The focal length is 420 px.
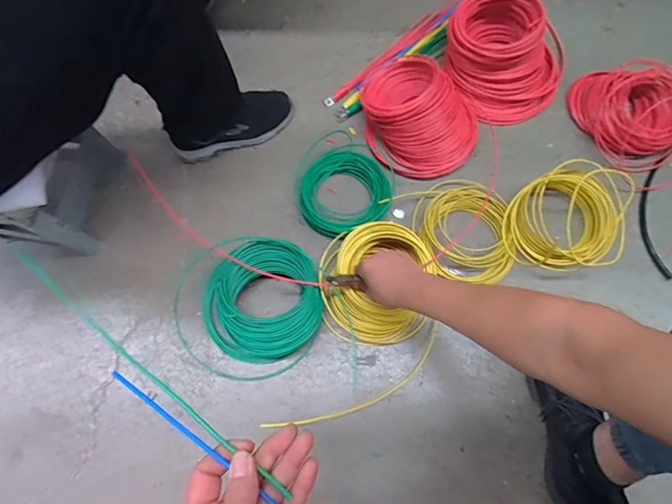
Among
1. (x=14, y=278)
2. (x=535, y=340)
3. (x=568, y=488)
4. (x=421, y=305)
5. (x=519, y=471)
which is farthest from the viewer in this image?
(x=14, y=278)

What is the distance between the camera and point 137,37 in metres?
0.572

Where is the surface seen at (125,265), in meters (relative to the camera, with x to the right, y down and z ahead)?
(-0.409, 0.027, 0.854)

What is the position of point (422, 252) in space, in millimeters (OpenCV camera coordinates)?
(156, 2, 742)

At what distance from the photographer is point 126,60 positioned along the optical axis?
0.589 m

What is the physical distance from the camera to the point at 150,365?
2.574 feet

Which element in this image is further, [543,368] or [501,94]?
[501,94]

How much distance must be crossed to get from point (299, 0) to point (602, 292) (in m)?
0.956

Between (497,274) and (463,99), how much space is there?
1.228 ft

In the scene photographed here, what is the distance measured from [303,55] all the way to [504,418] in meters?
0.862

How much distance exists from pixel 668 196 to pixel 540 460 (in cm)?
61.3

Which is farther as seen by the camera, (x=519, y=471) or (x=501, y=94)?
(x=501, y=94)

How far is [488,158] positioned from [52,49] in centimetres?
73.0

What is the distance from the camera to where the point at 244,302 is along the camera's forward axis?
80.7cm

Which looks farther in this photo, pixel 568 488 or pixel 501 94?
pixel 501 94

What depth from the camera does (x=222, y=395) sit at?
761mm

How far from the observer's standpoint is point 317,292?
0.742 metres

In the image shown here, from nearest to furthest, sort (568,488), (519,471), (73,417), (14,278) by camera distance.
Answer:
(568,488)
(519,471)
(73,417)
(14,278)

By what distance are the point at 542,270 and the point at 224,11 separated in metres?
0.920

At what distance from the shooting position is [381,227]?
2.440 feet

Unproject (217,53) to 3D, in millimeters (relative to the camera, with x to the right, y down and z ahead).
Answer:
(-189, -318, 690)

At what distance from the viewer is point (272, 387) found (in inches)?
29.79

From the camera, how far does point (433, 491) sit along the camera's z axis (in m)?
0.684
